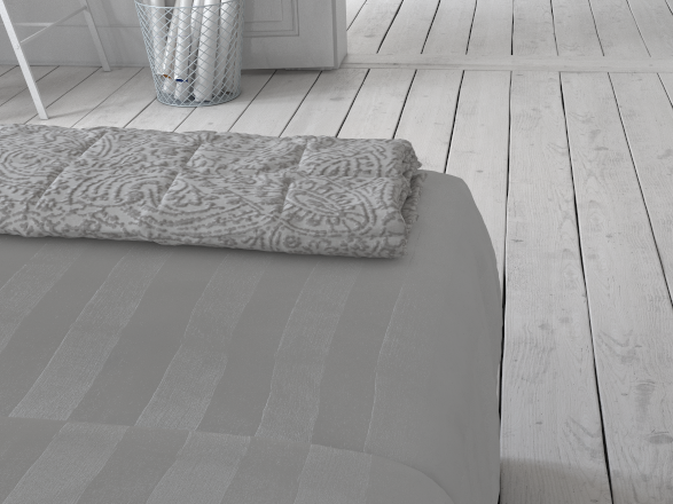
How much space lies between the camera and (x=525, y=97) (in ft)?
11.1

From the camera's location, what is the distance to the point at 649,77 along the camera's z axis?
3546 mm

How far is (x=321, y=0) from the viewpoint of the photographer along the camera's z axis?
142 inches

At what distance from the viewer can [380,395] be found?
93 centimetres

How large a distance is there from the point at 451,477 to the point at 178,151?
62 centimetres

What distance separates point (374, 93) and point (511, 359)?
172 centimetres

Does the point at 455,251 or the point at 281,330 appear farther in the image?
the point at 455,251

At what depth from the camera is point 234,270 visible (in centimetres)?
113

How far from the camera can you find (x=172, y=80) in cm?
345

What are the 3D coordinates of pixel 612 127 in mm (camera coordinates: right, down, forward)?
(850, -383, 3099)

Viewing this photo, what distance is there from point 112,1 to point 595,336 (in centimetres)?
251

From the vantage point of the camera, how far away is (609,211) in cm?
254

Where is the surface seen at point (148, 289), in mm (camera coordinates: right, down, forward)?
(-200, 39, 1088)

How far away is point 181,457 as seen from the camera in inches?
31.5

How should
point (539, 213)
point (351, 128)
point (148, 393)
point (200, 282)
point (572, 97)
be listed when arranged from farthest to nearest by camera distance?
point (572, 97) > point (351, 128) > point (539, 213) > point (200, 282) > point (148, 393)

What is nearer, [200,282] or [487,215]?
[200,282]

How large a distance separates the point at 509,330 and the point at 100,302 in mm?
1149

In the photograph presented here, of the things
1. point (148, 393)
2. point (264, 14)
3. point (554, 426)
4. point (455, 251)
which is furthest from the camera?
point (264, 14)

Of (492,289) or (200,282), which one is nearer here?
(200,282)

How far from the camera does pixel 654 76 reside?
356 centimetres

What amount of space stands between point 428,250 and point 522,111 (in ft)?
7.11

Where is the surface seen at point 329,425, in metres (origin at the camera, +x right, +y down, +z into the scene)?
(-0.01, 0.15, 0.88)

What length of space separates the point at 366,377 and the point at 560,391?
3.23 ft
